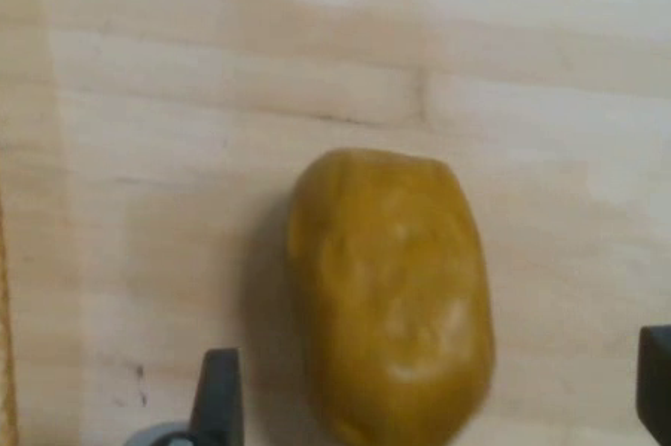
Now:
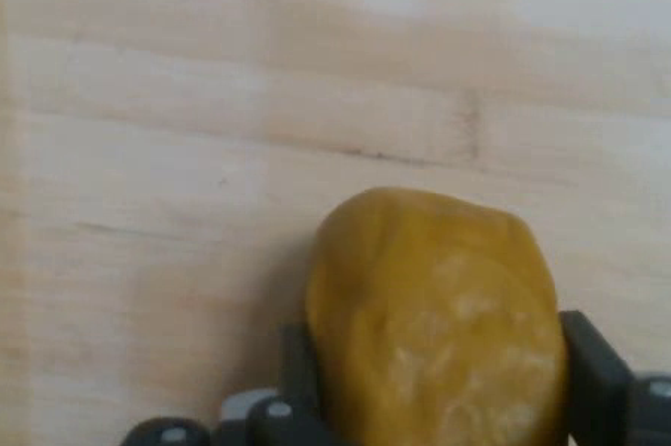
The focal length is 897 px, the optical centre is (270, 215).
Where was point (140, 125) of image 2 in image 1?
[157, 100]
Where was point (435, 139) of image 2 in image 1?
[391, 106]
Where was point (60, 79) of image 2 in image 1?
[91, 64]
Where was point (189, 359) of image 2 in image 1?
[204, 279]
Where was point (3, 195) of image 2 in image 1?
[51, 156]
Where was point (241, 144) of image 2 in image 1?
[238, 114]
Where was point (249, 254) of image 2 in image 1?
[247, 199]
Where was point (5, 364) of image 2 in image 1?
[61, 286]
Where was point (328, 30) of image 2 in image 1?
[303, 22]
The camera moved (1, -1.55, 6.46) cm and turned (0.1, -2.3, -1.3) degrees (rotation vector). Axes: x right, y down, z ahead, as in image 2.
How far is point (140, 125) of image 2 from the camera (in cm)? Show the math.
Same point in image 1: (157, 100)
Lens distortion: small
With the camera's turn undone = (157, 100) rotated by (-0.1, 2.3, 1.3) degrees = (196, 100)
Parallax in x = 196 - 140 = 56 px
Pixels from centre = 196 - 270 = -74 px
Depth = (focal length * move right - pixels from centre * move ahead) / parallax = (897 * 1 - (-74) * 6.46) / 56 = (897 - (-478.04)) / 56 = 1375.04 / 56 = 24.6 cm
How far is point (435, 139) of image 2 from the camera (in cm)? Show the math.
Same point in image 1: (391, 106)
Lens distortion: small
With the camera's turn undone = (391, 106) rotated by (-0.1, 2.3, 1.3) degrees = (430, 110)
Parallax in y = 110 - 139 = -29 px
Pixels from centre = 110 - 215 = -105 px
Depth = (focal length * move down - pixels from centre * move ahead) / parallax = (897 * (-1.55) - (-105) * 6.46) / (-29) = (-1390.35 - (-678.3)) / (-29) = -712.05 / (-29) = 24.6 cm
